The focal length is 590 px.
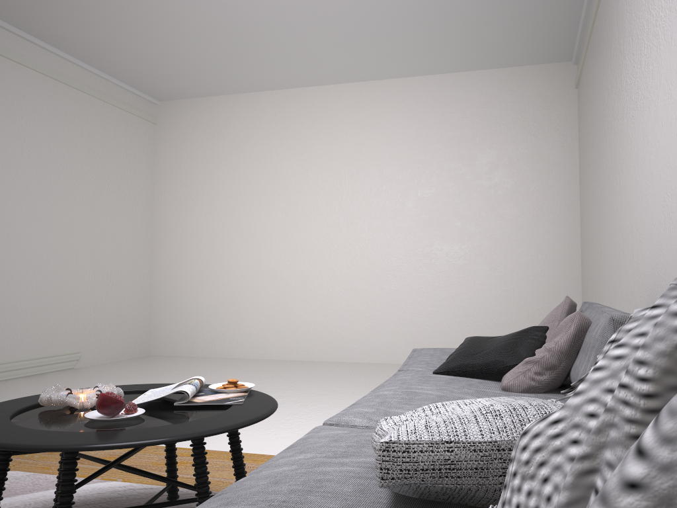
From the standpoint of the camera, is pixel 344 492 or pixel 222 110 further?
pixel 222 110

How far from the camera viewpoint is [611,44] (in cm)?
376

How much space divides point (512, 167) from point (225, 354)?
396 cm

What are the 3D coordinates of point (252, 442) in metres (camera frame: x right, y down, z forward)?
(-0.59, 1.01, 3.15)

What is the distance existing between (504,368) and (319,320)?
460 cm

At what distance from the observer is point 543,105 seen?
621 centimetres

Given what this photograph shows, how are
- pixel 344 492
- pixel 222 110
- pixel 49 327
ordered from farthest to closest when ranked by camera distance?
pixel 222 110 → pixel 49 327 → pixel 344 492

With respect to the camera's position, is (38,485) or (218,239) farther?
(218,239)

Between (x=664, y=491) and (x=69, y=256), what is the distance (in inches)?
257

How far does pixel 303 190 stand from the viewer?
6.89 metres

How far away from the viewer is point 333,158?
22.3 feet

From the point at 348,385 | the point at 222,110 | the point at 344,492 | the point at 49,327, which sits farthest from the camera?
the point at 222,110

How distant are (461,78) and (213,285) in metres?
3.78

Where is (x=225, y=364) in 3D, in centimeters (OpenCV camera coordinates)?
(-148, 120, 638)

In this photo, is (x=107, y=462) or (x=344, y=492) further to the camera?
(x=107, y=462)

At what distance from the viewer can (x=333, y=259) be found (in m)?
6.74

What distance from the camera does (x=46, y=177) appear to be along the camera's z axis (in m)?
5.75

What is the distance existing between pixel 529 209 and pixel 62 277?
16.0 ft

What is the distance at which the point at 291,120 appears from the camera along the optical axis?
6.98 m

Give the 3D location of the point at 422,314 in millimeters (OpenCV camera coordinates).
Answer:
(661, 657, 6429)

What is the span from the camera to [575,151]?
6094 mm

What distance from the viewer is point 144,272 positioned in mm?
7207

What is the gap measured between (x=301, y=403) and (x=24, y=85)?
4.03m
